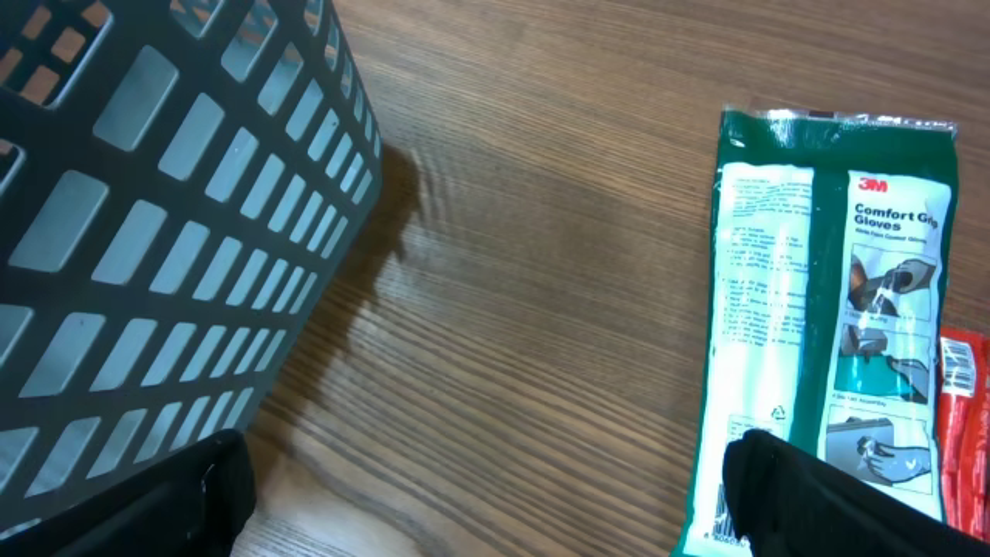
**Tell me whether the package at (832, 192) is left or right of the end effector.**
right

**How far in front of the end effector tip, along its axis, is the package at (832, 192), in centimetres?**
22.3

